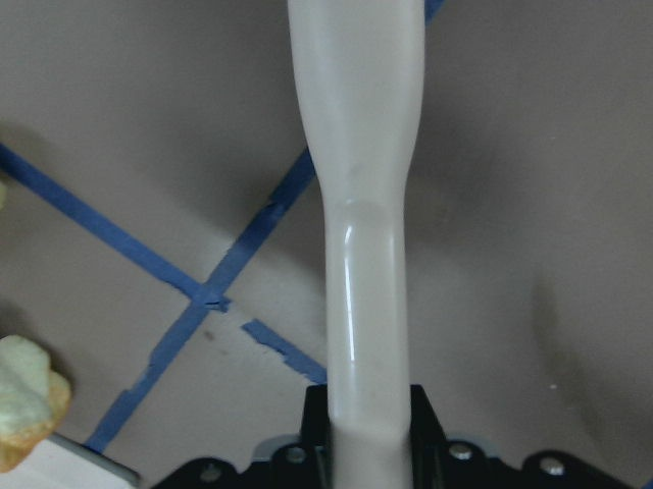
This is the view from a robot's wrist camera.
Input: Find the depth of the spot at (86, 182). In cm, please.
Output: 20.1 cm
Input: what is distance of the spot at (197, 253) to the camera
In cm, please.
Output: 20.6 cm
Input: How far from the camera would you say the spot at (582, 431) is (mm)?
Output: 222 mm
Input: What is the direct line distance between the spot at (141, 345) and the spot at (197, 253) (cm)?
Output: 5.0 cm
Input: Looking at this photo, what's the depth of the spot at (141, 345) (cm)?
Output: 21.2 cm
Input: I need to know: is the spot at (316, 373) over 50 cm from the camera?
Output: no
